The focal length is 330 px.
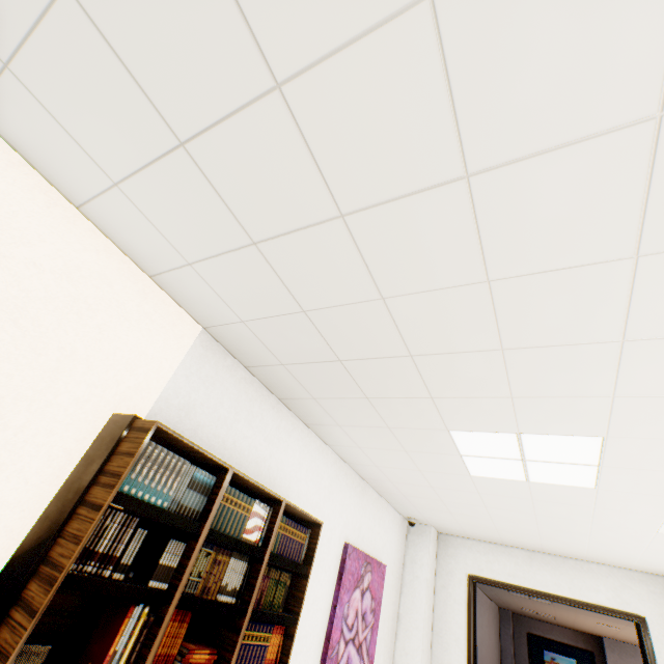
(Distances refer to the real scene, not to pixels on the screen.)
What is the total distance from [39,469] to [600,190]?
2552 millimetres

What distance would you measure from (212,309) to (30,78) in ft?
4.26

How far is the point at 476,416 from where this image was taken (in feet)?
7.86

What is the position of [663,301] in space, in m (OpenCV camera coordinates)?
(1.34, -0.12, 1.34)

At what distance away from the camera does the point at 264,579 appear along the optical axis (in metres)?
2.23

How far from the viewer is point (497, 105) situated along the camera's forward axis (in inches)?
39.0

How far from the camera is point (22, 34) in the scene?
118cm

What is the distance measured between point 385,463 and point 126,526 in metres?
2.67

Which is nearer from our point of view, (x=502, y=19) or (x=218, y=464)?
(x=502, y=19)

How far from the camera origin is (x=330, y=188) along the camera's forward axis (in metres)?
1.33

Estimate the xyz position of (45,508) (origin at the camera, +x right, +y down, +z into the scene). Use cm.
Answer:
(-134, 83, 155)

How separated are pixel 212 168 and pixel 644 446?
9.85 ft

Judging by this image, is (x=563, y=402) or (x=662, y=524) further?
(x=662, y=524)

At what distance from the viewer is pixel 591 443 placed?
7.48 feet

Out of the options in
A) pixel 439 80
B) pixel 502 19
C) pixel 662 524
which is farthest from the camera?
pixel 662 524

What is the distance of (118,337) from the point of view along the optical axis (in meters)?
1.92

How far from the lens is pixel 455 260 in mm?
1441

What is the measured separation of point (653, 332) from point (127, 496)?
2468mm

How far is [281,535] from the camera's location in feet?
7.97

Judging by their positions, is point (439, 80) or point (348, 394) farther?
point (348, 394)

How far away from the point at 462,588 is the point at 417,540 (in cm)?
86

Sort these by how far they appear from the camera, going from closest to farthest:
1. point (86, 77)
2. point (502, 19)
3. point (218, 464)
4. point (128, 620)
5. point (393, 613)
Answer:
point (502, 19) < point (86, 77) < point (128, 620) < point (218, 464) < point (393, 613)

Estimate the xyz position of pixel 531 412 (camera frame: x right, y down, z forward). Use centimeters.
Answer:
(131, 53, 218)
